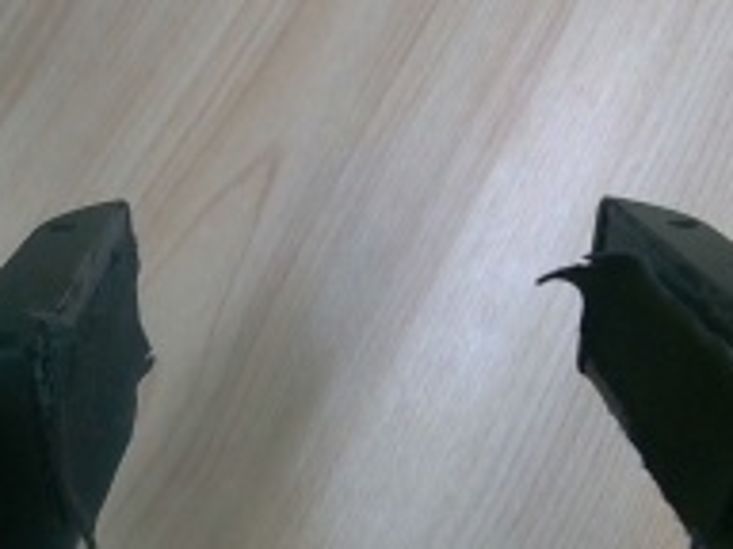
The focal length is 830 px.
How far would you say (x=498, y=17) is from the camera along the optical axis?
18.5cm

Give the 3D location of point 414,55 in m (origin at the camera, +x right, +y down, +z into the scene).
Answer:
(0.010, -0.047, 0.179)

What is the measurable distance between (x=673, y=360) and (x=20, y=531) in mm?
66

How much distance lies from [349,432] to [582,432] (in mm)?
51

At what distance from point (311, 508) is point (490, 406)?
0.141 feet

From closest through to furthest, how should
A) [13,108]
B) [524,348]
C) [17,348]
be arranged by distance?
[17,348] < [13,108] < [524,348]

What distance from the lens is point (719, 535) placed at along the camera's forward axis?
0.258 ft

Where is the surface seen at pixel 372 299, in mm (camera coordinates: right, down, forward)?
(1, 5, 172)

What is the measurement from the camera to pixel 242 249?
166 millimetres

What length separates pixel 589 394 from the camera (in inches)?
7.16

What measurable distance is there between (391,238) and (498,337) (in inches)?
1.22

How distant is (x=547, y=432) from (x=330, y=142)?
0.08 meters

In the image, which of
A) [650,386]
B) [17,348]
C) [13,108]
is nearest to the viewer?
[17,348]

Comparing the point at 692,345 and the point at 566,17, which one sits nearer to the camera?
the point at 692,345

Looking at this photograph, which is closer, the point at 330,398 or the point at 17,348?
the point at 17,348

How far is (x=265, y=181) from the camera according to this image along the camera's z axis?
0.17 meters

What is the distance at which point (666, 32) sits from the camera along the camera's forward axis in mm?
195

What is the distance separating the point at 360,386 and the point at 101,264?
0.09m

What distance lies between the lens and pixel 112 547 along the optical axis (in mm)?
155

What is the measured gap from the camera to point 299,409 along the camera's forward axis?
16.6cm

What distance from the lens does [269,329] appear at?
0.17 metres

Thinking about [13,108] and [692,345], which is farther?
[13,108]

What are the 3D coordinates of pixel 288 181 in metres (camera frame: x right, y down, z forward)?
(-0.016, -0.019, 0.170)
